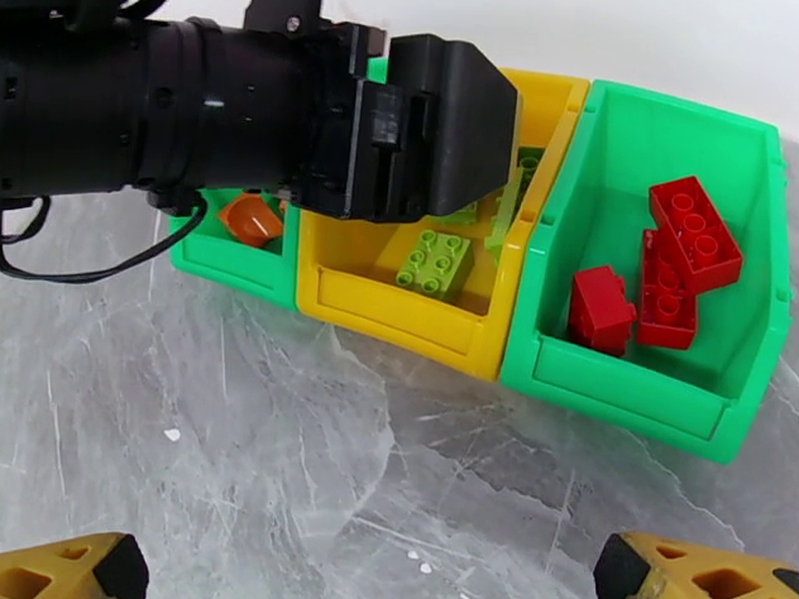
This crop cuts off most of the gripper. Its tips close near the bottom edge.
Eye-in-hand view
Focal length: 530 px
**The green lego seen at <435, 269>: still ahead of the fingertips after they advance 15 centimeters in the direction they face? (Y/N)**
Y.

**What would it take, sideways and vertically, for the arm to point at the red lego seen at <702, 245>?**
17.0 centimeters to the right; 0.9 centimeters up.

**Range to the red lego seen at <702, 245>?**
About 22.8 centimeters.

**what's the side-to-side gap from the fingers to the green lego seen at <435, 269>**
3.6 centimeters to the right.

